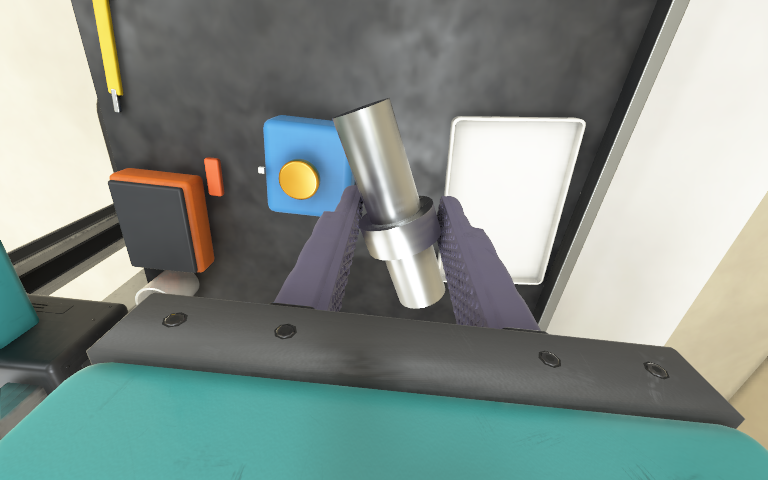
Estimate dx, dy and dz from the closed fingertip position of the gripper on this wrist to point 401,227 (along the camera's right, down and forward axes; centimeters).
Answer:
(-0.1, 1.3, -4.1)

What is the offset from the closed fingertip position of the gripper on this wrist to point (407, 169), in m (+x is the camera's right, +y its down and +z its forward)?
(0.002, -0.017, -0.038)

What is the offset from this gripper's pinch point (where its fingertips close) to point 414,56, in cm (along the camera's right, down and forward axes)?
(3.0, -22.4, 22.9)

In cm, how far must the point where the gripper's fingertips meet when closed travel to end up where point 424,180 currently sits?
31.8

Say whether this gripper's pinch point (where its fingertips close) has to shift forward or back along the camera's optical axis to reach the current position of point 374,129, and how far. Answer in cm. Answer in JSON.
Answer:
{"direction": "back", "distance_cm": 5.4}

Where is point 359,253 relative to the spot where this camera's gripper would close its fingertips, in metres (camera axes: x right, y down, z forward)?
(-0.053, 0.043, 0.369)

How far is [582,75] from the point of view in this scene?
1.439 ft

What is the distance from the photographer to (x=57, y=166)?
144.4 centimetres

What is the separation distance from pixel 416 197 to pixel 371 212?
0.025 m

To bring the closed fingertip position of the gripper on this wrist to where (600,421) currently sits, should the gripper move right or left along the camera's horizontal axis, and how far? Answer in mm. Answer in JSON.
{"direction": "right", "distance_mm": 29}

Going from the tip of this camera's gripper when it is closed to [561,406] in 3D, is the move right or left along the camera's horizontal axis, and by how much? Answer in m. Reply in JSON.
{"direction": "right", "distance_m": 0.025}

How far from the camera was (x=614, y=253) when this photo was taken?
64.7 centimetres

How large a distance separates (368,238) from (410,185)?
0.036 m

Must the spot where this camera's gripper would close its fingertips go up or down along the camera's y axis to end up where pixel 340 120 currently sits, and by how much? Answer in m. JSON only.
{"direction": "up", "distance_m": 0.036}

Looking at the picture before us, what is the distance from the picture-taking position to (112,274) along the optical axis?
1700mm

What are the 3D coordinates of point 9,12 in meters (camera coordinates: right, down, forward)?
(-1.350, -0.820, 1.186)

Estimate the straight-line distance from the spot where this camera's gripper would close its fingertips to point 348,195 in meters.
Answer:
0.039

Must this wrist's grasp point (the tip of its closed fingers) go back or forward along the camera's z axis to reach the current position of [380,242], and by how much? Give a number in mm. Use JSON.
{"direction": "back", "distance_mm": 34}

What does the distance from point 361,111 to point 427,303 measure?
11.2 centimetres

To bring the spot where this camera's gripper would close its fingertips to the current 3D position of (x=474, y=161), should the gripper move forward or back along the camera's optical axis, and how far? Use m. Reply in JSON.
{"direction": "forward", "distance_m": 0.285}
